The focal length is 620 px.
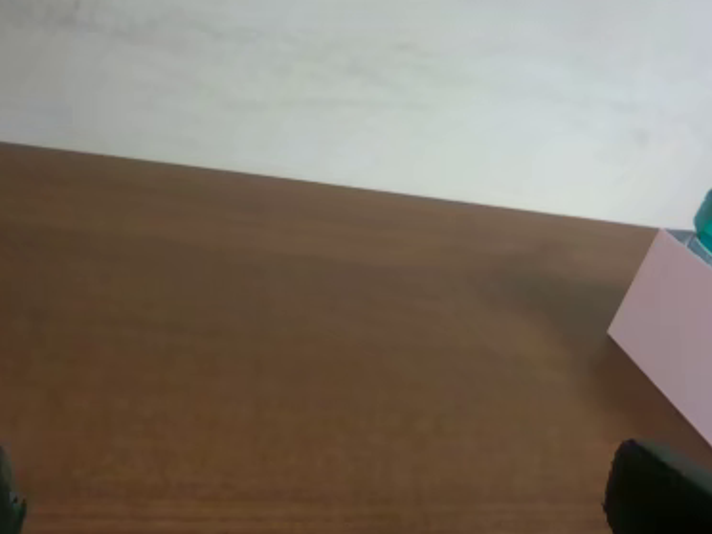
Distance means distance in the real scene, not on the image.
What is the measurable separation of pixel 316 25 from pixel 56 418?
1.331 ft

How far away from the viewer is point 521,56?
598 millimetres

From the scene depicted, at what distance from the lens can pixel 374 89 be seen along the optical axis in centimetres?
59.7

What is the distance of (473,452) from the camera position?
13.82 inches

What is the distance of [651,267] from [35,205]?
1.548 ft

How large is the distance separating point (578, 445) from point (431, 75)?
369mm

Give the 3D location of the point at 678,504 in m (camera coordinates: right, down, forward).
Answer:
(0.041, 0.030, 0.081)

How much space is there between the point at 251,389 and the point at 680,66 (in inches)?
21.06

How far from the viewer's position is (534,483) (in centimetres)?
34.1

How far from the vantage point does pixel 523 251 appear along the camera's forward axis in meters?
0.59

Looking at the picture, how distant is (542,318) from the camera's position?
487 mm

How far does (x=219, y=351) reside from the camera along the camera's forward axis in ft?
1.25

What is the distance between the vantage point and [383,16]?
0.56 meters

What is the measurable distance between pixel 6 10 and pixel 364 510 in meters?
0.51

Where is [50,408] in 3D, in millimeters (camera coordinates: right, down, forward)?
(-158, 74, 314)

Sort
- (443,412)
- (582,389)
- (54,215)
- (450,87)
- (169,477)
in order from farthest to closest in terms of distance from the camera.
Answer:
(450,87), (54,215), (582,389), (443,412), (169,477)

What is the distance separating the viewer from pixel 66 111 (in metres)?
0.57

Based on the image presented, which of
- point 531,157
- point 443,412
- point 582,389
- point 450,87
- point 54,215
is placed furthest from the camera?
point 531,157

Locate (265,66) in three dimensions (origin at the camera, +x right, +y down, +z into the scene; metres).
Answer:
(-0.085, -0.188, 0.573)

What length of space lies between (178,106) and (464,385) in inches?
14.83

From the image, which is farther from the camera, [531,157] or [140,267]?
[531,157]

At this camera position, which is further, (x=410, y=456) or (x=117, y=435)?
(x=410, y=456)
